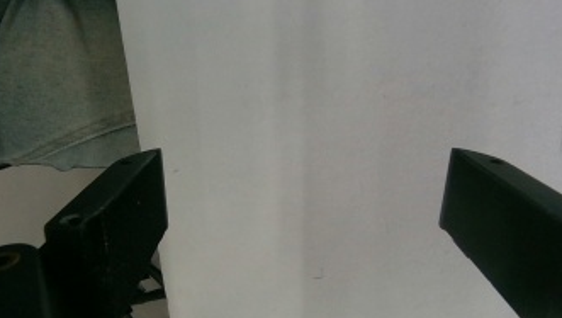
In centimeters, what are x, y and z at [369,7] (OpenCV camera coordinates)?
(4.6, -7.9, 19.1)

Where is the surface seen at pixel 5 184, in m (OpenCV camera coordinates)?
(-0.683, 0.063, 0.891)

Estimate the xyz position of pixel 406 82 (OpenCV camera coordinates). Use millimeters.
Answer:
(67, -41, 199)

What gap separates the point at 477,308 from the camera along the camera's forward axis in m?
0.229

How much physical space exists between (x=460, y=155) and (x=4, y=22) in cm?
35.4

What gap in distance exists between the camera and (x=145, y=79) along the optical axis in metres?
0.203

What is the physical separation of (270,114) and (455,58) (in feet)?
0.336

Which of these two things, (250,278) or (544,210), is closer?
(544,210)

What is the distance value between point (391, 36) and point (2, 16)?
12.14 inches

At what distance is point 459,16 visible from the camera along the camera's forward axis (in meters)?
0.190

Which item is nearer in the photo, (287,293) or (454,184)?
(454,184)

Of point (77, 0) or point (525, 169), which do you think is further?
point (77, 0)

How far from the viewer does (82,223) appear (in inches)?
2.53

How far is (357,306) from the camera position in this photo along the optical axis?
0.761ft

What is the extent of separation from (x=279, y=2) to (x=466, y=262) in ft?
0.602

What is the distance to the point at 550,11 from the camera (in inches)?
7.40

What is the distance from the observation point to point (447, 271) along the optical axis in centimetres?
22.4

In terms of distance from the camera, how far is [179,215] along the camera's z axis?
0.728ft

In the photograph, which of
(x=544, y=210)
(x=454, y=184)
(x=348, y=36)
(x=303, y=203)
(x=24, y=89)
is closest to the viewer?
(x=544, y=210)

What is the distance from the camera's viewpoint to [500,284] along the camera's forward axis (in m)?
0.082

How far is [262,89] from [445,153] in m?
0.108

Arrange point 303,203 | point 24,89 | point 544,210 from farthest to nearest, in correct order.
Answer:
point 24,89, point 303,203, point 544,210
